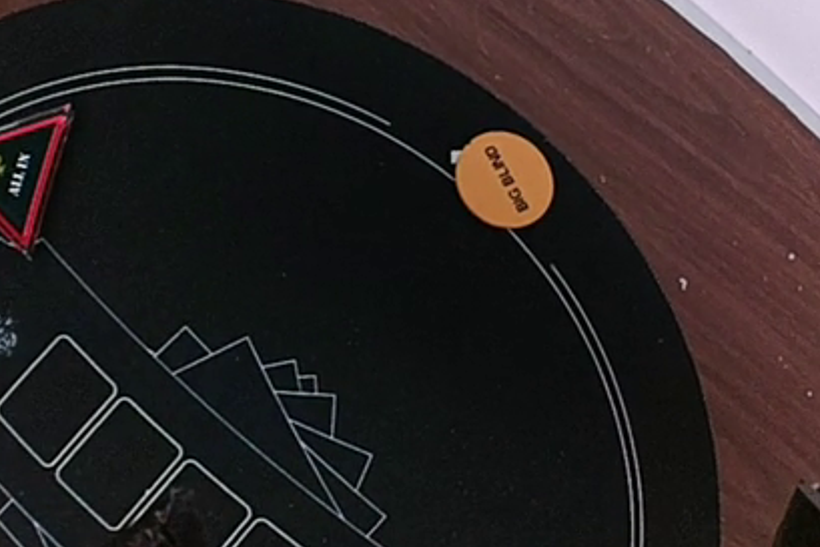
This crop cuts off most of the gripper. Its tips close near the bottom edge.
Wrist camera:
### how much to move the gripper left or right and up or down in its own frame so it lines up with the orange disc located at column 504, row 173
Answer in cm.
Right: 0.5 centimetres, down: 4.0 centimetres.

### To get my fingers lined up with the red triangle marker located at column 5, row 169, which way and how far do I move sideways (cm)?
Left: 20.9 centimetres.

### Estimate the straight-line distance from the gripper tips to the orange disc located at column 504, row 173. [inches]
9.4 inches.

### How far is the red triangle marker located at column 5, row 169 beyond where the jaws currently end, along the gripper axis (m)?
0.159 metres.

